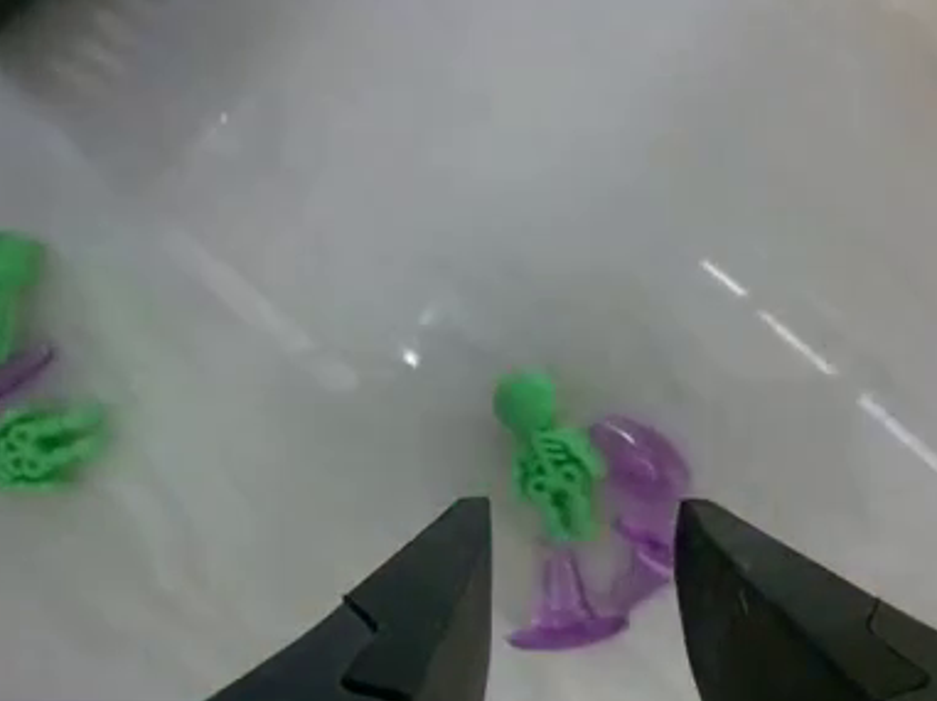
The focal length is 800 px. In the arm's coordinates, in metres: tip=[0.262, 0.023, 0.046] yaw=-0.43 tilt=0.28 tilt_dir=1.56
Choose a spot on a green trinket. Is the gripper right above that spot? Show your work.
Green trinket: pixel (549, 458)
Where the gripper would land: (609, 473)
Gap right in the image ~ -0.012 m
Gap up in the image ~ 0.004 m
Image right, in the arm's axes = (cos(yaw), sin(yaw)) = (cos(-0.43), sin(-0.43)) = (0.909, -0.417)
Image up, in the arm's axes = (-sin(yaw), cos(yaw)) = (0.417, 0.909)
Move = gap right * image right + gap up * image up = -0.012 * (0.909, -0.417) + 0.004 * (0.417, 0.909) = (-0.009, 0.009) m
Target = tip + move = (0.262, 0.023) + (-0.009, 0.009) = (0.253, 0.032) m
Distance to move = sqrt((-0.009)**2 + 0.009**2) = 0.013 m
Lined up (within 0.02 m)? 0.013 < 0.02, so yes
